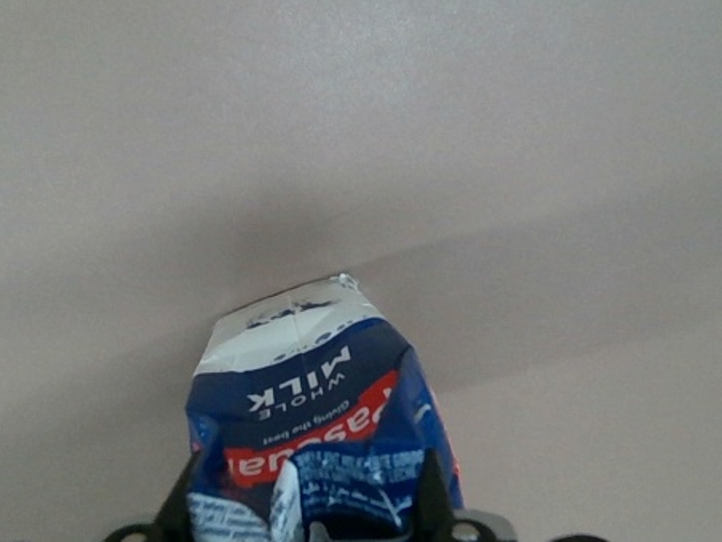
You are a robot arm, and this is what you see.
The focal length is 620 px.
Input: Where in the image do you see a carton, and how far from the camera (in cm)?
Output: (312,443), 13.9 cm
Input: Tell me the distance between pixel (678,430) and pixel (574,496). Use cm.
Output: The direct distance between pixel (678,430) and pixel (574,496) works out to 6.6 cm.
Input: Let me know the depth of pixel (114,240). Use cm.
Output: Measured from the camera, pixel (114,240) is 29.6 cm away.
